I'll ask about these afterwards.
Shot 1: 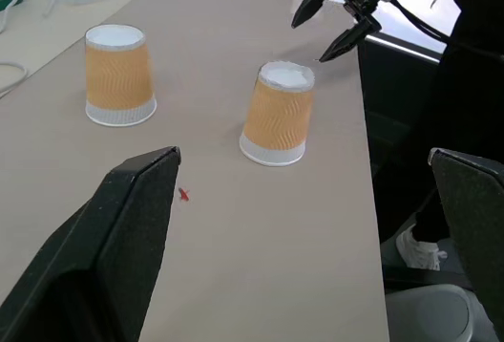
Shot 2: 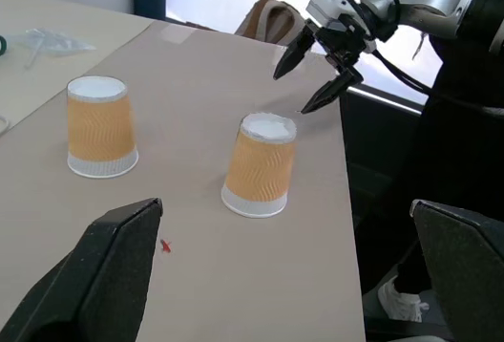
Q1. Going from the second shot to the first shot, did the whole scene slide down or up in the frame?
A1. Up.

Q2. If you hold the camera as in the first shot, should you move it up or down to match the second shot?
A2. Up.

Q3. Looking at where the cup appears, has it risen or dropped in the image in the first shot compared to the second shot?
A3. Risen.

